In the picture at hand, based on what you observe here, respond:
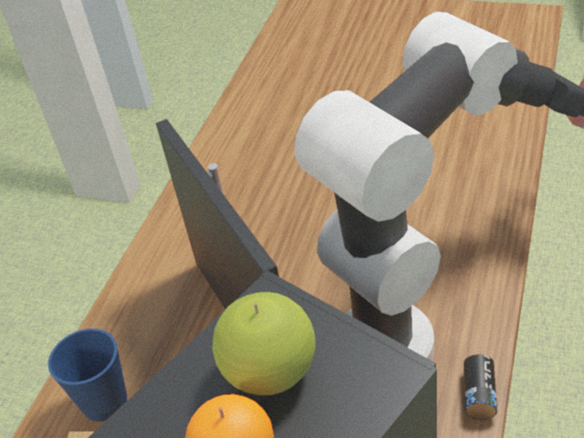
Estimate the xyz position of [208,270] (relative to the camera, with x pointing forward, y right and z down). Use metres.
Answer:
(1.000, -0.101, 0.062)

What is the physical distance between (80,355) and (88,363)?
16 mm

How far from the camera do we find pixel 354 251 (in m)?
0.783

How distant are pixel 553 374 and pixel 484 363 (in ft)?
2.786

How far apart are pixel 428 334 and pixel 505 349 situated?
0.092 m

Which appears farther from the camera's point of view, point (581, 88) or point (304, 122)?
point (581, 88)

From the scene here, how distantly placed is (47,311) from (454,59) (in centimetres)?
137.2

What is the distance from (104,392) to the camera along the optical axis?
0.875m

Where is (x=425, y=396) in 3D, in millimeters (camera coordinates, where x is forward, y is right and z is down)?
(637, 104, 138)

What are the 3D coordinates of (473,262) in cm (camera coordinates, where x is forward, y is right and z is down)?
(101.7, 22.5, 5.4)

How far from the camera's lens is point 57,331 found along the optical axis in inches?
74.15

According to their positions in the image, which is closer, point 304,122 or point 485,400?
point 304,122

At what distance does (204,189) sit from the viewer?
0.822 metres

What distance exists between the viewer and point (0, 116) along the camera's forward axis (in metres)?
2.550

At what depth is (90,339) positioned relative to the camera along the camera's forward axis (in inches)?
35.70

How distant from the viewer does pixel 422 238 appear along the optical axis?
2.569 ft

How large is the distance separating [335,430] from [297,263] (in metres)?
0.459

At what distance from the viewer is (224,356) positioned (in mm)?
601

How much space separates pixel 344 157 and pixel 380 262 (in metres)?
0.128

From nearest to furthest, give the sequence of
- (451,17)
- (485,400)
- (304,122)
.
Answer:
(304,122)
(485,400)
(451,17)

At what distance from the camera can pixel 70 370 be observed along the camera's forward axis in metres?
0.910

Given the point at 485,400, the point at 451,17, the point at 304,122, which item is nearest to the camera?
the point at 304,122

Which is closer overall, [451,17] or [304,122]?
[304,122]
